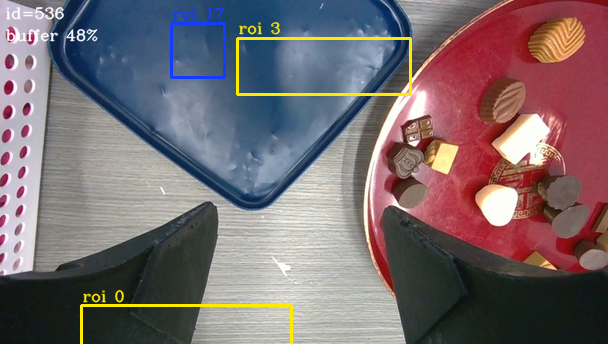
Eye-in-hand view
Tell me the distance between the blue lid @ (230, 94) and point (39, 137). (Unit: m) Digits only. 0.138
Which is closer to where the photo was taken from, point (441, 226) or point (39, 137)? point (39, 137)
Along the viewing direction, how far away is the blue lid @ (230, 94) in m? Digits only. 0.227
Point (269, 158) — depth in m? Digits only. 0.245
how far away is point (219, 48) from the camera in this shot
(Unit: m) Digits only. 0.217
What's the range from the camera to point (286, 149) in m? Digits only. 0.243
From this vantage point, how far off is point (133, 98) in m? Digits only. 0.222
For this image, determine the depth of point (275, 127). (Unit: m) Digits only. 0.237
